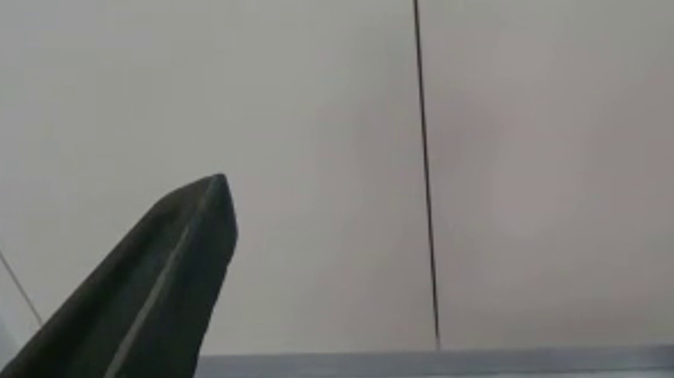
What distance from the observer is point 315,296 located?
0.73 meters

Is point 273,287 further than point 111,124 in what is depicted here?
Yes

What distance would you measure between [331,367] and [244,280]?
215mm

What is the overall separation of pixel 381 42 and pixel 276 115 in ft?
0.34

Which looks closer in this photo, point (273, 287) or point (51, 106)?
point (51, 106)

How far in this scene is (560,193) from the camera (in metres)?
0.63

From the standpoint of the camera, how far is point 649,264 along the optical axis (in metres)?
0.67

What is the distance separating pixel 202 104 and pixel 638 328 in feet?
1.56

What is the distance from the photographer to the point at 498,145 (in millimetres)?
601

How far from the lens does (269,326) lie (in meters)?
0.77

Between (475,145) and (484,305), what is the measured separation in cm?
19.9

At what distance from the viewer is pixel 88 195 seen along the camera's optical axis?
0.67m

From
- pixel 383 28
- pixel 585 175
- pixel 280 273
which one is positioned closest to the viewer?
pixel 383 28

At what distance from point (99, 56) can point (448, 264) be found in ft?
1.11

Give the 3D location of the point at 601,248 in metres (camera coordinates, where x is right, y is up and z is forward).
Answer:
(0.242, -0.054, 0.665)

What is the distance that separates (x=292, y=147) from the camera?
0.62m

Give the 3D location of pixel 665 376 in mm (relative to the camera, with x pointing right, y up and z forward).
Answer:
(381, -219, 822)

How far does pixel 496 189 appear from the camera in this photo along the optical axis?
0.63 meters

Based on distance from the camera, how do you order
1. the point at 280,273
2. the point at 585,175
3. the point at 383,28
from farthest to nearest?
the point at 280,273, the point at 585,175, the point at 383,28

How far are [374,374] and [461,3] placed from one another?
0.50m

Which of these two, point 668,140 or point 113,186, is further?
point 113,186

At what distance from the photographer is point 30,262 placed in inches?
28.49

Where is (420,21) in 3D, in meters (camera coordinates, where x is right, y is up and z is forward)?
(0.060, 0.118, 0.539)
